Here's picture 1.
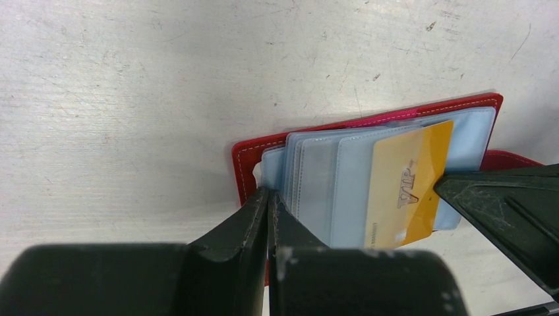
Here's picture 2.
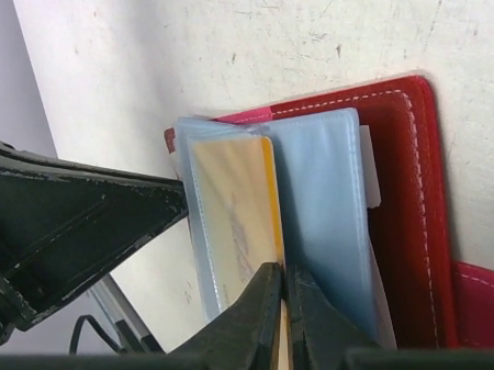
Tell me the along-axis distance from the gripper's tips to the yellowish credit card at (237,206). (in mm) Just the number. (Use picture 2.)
29

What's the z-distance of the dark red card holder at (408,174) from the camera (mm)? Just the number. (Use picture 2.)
108

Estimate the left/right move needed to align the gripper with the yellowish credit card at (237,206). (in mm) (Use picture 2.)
left 16

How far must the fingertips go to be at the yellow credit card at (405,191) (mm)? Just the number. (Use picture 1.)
84

